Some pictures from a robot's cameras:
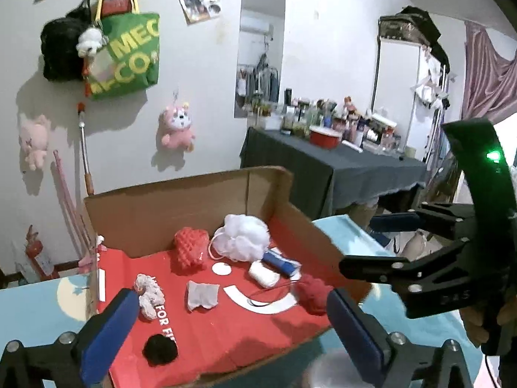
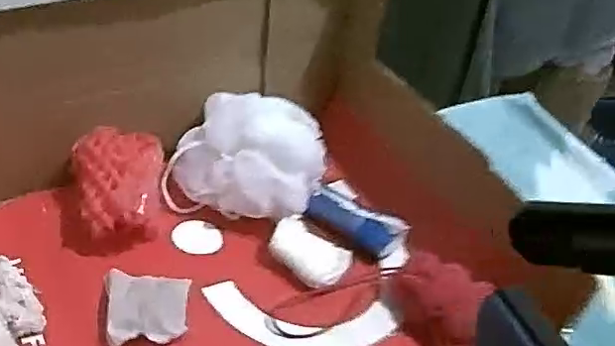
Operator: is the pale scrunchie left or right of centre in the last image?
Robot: left
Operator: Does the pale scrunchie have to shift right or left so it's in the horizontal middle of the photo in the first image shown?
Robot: right
